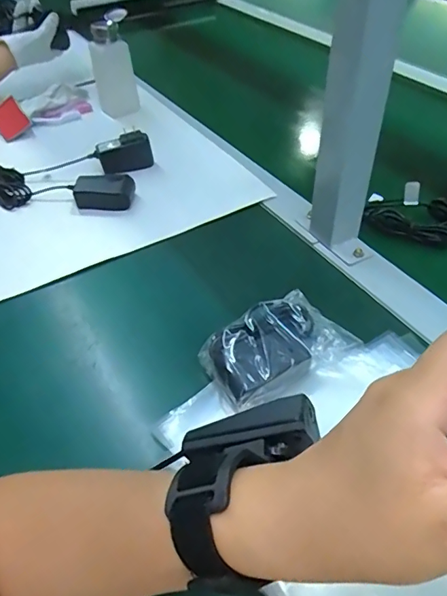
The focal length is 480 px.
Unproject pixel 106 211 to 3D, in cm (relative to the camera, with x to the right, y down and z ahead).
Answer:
(-15.2, -11.3, 61.7)

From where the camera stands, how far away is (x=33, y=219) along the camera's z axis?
642mm

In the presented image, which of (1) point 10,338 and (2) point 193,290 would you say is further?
(2) point 193,290

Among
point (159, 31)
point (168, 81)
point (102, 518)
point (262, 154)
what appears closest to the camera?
point (102, 518)

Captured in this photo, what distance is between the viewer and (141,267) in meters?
0.542

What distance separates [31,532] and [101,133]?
27.47 inches

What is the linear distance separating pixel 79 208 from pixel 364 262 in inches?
13.89

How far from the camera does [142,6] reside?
49.39 inches

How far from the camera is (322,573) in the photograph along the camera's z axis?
6.80 inches

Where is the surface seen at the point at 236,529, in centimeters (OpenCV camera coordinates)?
(0.5, 9.2, 18.8)

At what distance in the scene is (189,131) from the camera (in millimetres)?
670

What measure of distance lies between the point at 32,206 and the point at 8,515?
46.0 cm

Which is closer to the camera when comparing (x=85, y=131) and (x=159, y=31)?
(x=85, y=131)

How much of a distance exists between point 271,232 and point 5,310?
330mm

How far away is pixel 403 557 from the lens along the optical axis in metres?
0.151

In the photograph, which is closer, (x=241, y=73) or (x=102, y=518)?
(x=102, y=518)

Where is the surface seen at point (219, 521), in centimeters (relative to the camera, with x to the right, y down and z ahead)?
(-0.2, 9.0, 19.1)

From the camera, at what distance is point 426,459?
0.156 m

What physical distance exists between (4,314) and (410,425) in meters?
0.422

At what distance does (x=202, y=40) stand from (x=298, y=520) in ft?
5.011

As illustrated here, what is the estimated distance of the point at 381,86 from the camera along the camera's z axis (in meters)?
0.424

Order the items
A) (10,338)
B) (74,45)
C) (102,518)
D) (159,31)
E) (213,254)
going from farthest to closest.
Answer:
(159,31)
(74,45)
(213,254)
(10,338)
(102,518)

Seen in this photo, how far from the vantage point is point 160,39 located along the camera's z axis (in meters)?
1.367
